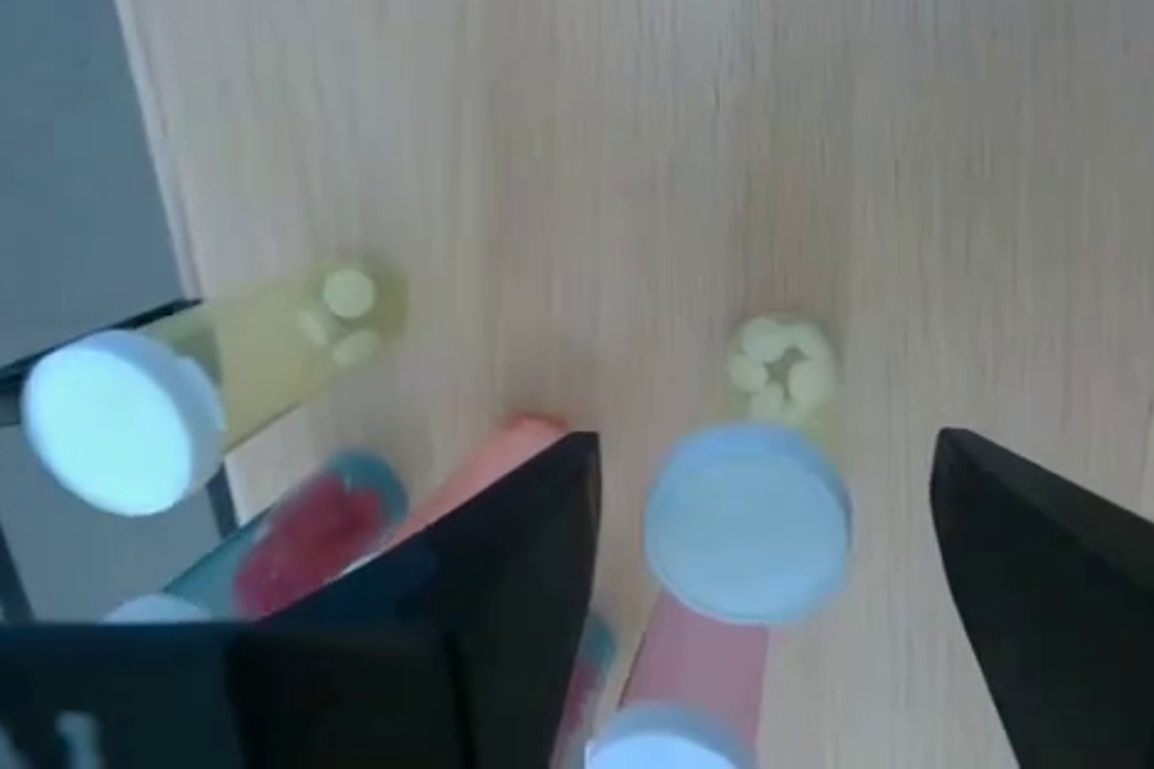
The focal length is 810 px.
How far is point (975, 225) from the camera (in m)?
0.142
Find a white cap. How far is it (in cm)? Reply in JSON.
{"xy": [124, 415], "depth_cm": 11.0}
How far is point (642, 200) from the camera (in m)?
0.153
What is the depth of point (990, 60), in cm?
13.3
